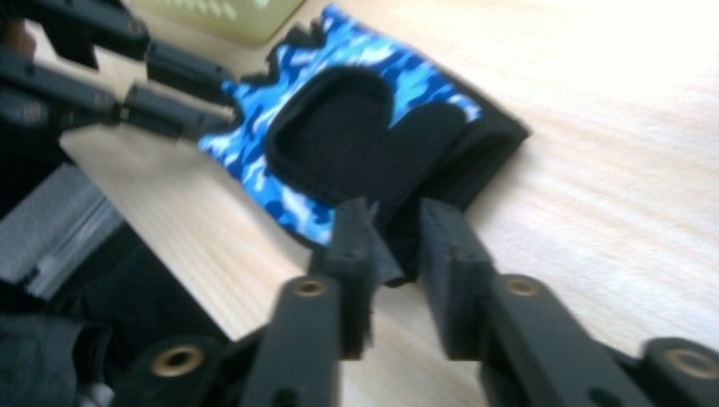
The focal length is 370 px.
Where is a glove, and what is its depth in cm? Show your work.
Location: (365, 126)
Edge pixels: (281, 225), (420, 55)
Apparent size = sqrt((420 - 281)**2 + (225 - 55)**2) = 220 px
True size ~ 7.4 cm
Distance from the camera = focal length * true size / apparent size = 370 * 7.4 / 220 = 12.4 cm
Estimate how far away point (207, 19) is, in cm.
23.5
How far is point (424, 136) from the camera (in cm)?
10.6
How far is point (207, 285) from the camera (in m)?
0.15
